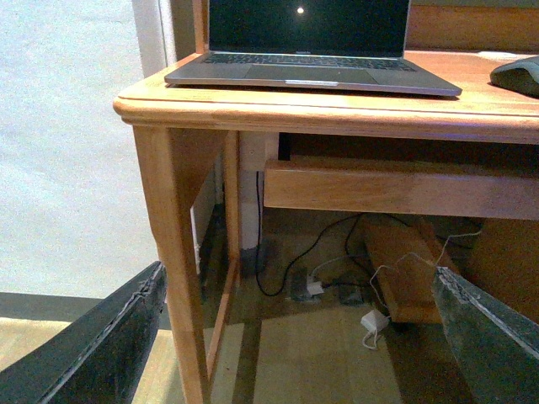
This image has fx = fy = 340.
[request] left/right + up/down from the gripper's centerline to the mouse
I need it in meters. Use a full sentence.
[reply] The gripper is lined up with the mouse once it moves 0.271 metres to the right and 0.009 metres up.
[request] What's the camera's distance to the mouse (meters)? Use a full sentence.
[reply] The depth of the mouse is 0.374 metres.
